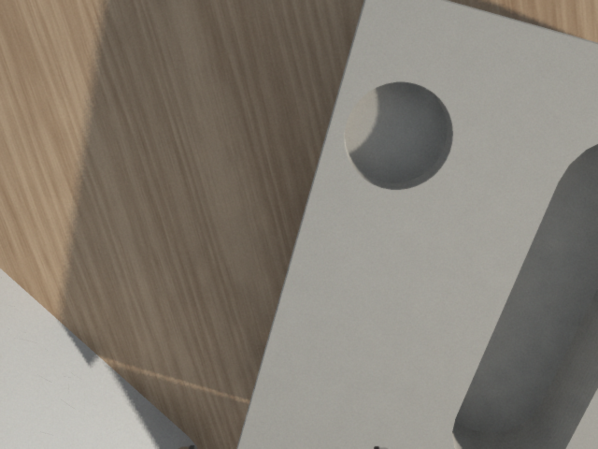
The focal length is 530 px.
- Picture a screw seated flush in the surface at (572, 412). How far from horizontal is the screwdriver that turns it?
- 0°
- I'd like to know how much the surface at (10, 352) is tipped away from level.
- 90°
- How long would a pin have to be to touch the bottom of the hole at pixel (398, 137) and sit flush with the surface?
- 0.4 in
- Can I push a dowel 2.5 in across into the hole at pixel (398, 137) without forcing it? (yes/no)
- no
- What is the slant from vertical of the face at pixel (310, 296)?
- 90°
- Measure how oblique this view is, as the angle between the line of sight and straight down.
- 18°
